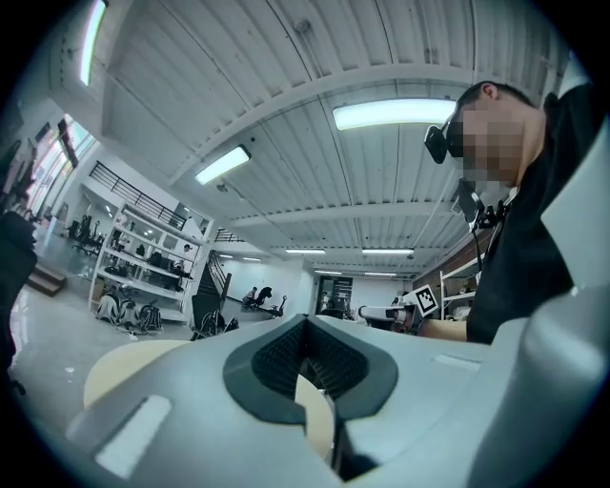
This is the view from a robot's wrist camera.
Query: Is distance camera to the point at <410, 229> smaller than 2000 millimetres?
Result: no
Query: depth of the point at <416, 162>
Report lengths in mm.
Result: 1388 millimetres
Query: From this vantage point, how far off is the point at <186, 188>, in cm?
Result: 269.3 centimetres
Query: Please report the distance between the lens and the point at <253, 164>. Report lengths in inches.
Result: 77.5 inches
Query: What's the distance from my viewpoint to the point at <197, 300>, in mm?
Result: 1332 millimetres
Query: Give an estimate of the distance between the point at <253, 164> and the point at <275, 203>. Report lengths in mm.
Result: 1004 millimetres
